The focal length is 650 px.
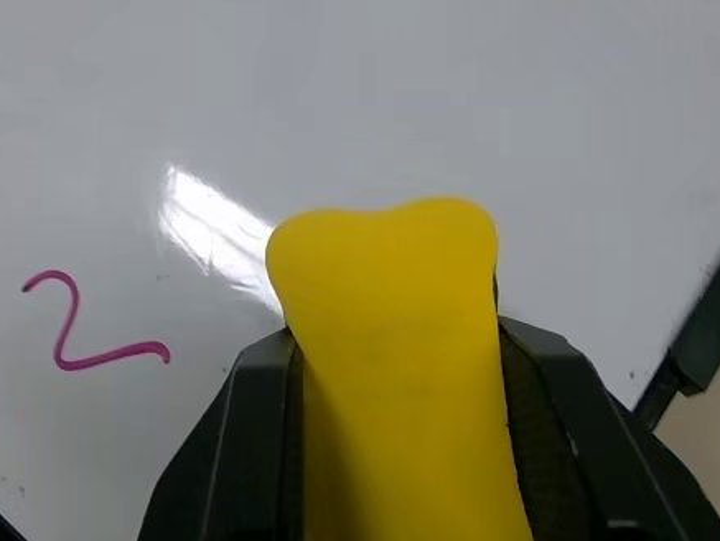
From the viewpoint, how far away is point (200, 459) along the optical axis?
0.067 metres

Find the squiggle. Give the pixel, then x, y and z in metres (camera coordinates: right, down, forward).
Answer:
[70,320], at (-0.068, 0.012, 0.148)

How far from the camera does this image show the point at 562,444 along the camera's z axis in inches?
2.73

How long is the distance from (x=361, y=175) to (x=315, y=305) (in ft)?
0.208

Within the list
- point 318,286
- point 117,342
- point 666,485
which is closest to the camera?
point 666,485

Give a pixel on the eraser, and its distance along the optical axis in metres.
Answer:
[407, 439], 0.084 metres

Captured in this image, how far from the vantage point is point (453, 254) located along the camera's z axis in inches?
3.84

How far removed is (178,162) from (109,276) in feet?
0.107

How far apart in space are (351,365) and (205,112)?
0.322ft

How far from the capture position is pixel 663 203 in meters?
0.137

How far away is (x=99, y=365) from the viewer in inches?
5.64

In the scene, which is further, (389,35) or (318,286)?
(389,35)

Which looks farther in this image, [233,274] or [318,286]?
[233,274]

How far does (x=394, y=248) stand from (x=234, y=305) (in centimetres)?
5.8

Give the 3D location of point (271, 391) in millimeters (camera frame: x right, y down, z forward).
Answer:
(-11, 14, 76)

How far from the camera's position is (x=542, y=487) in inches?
2.93

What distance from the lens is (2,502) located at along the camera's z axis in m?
0.134

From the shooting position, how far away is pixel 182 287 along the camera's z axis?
148 mm

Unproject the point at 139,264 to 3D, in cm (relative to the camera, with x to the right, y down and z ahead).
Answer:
(-5.2, -0.1, 15.1)
